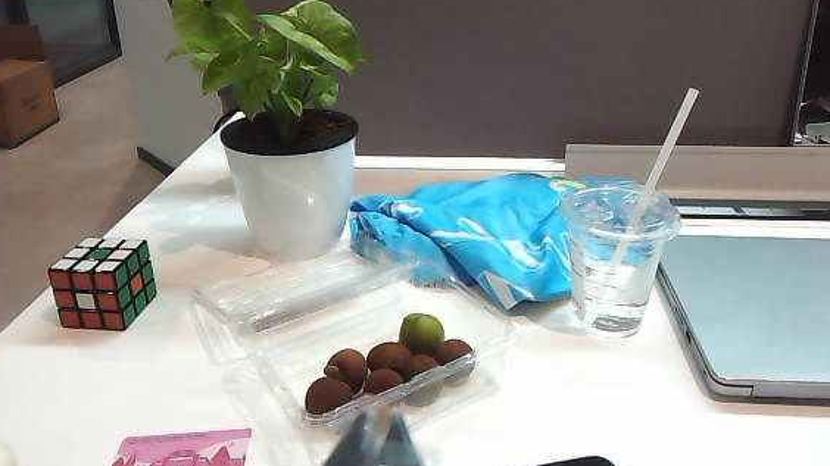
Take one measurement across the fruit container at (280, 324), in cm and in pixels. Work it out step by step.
True size ≈ 25.0 cm
Edges: (209, 346), (512, 335)
Apparent size = √((512 - 209)² + (346 - 335)²) = 303 px
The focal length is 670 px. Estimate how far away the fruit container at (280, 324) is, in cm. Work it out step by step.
Distance from the camera = focal length · true size / apparent size = 670 · 25.0 / 303 = 55.3 cm
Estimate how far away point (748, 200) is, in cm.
82.5
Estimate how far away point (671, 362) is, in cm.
53.2
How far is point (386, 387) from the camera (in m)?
0.456
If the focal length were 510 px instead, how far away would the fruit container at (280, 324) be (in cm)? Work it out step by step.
Distance from the camera = focal length · true size / apparent size = 510 · 25.0 / 303 = 42.1 cm
